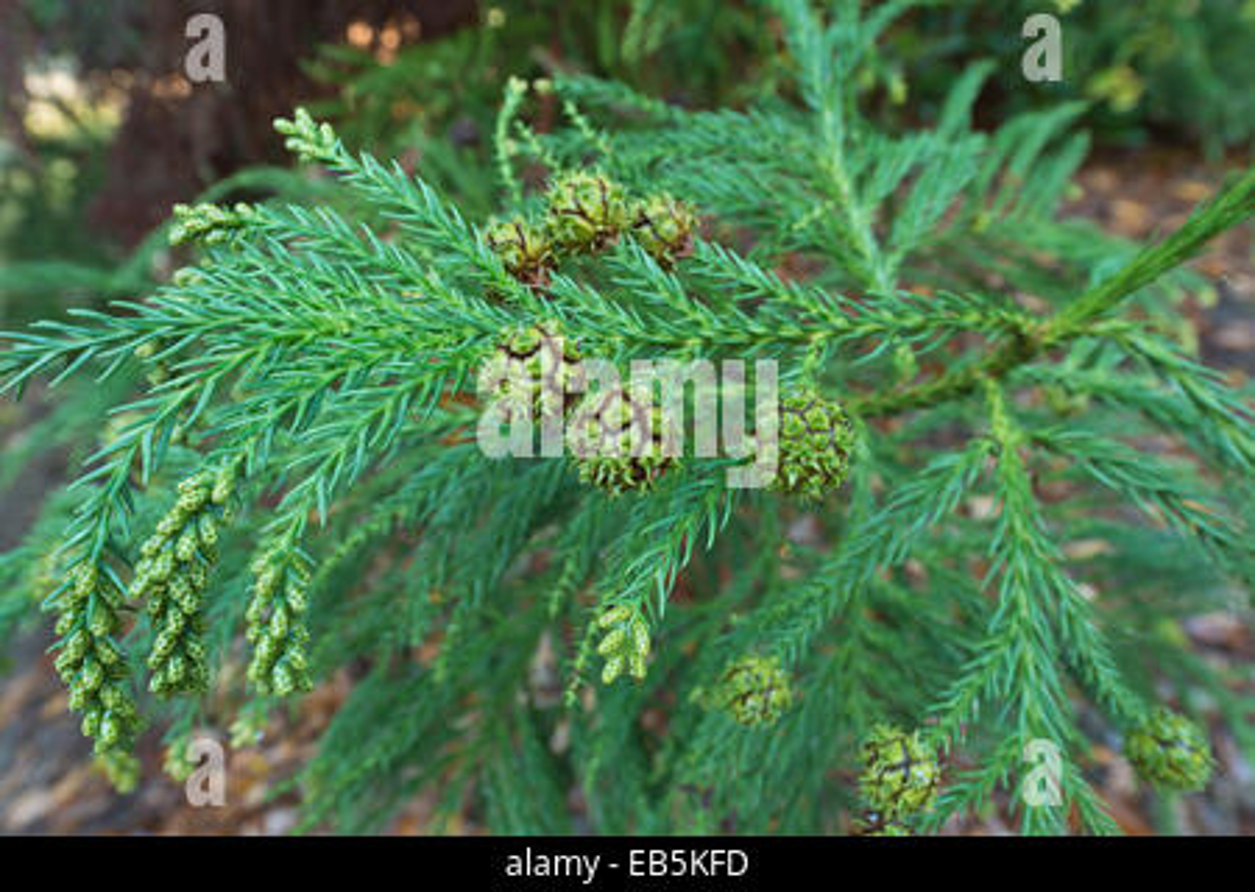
1. Does the immature seed cone @ (623, 441) stretch wider than 30 mm? True or false?
False.
2. Camera distance of the immature seed cone @ (623, 441)? A rough figure will do.
162 mm.
